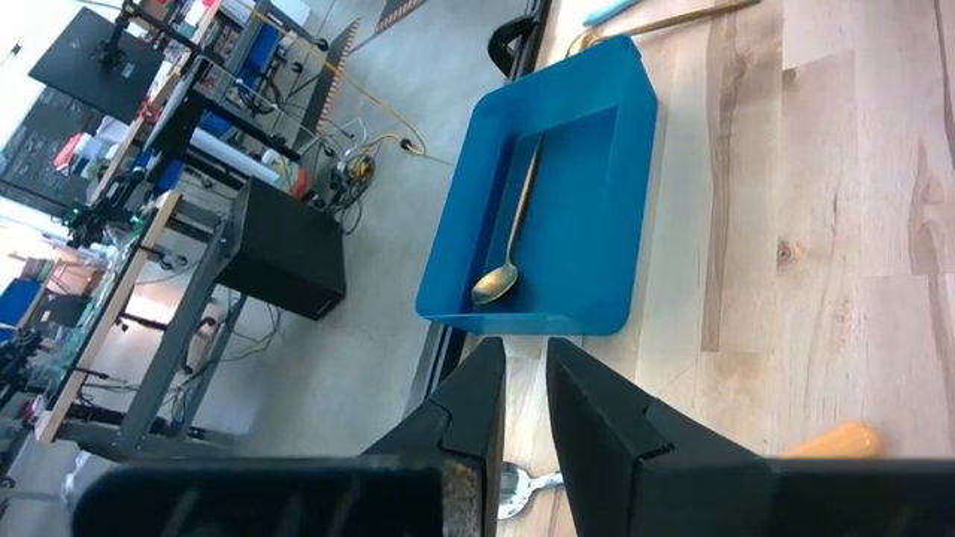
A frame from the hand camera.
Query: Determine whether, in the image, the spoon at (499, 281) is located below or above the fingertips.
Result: above
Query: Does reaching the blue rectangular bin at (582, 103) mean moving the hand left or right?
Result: right
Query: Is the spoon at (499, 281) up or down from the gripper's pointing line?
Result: down
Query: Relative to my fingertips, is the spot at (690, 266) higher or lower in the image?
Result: higher
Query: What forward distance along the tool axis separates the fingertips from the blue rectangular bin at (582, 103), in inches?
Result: 16.3
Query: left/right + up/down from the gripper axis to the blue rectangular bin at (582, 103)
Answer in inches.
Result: 3.5 to the right, then 2.0 up
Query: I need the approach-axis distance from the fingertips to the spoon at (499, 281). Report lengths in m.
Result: 0.319
